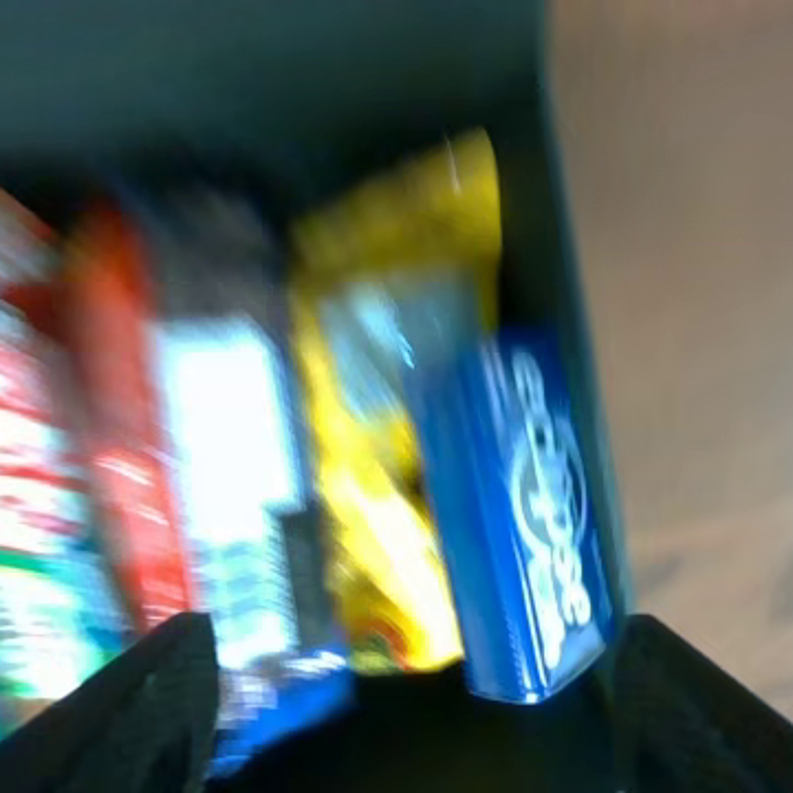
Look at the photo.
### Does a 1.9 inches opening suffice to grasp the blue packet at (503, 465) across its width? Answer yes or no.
yes

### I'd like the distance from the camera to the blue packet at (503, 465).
Somewhere near 155 millimeters.

